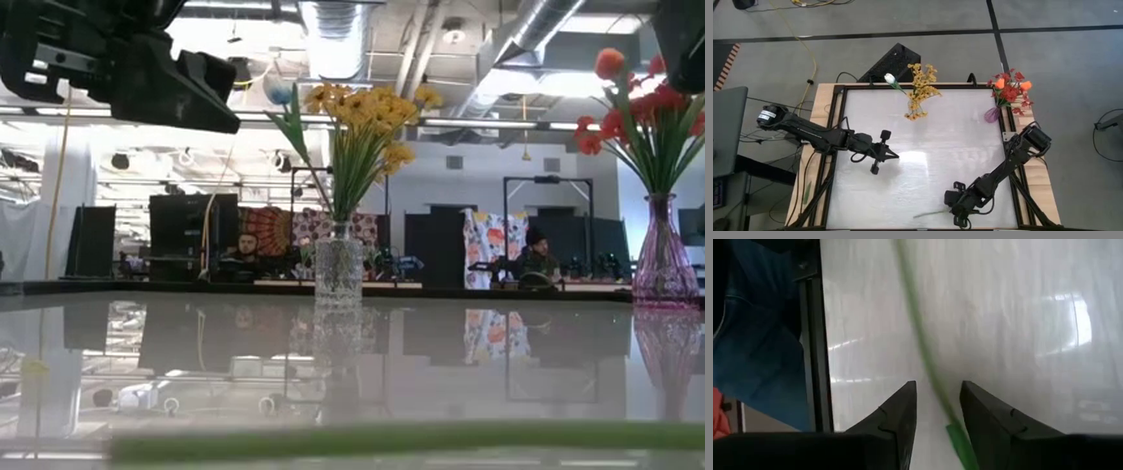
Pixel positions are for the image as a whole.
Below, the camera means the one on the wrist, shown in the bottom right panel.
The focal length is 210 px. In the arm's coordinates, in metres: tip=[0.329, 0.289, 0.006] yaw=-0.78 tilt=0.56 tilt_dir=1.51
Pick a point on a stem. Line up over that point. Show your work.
Stem: at (924, 354)
Going straight down, the gripper lands at: (940, 390)
Error right in the picture ≈ -0.008 m
Error up in the picture ≈ 0.019 m
Picture right, in the arm's axes = (cos(yaw), sin(yaw)) = (cos(-0.78), sin(-0.78)) = (0.711, -0.703)
Picture up, in the arm's axes = (-sin(yaw), cos(yaw)) = (0.703, 0.711)
Move = error right · picture right + error up · picture up = -0.008 · (0.711, -0.703) + 0.019 · (0.703, 0.711) = (0.008, 0.019) m
Goal = tip + move = (0.329, 0.289) + (0.008, 0.019) = (0.337, 0.308) m
Length of the move = √(0.008² + 0.019²) = 0.021 m
Lined up to begin with (within 0.02 m)? 0.021 ≥ 0.02, so no
